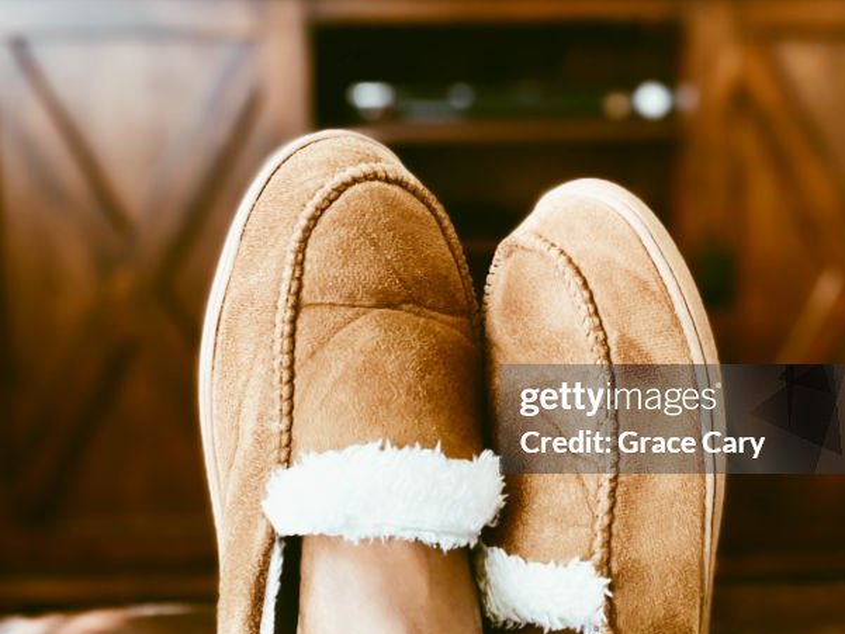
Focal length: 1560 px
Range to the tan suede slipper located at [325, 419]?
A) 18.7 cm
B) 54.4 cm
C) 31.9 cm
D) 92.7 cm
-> B
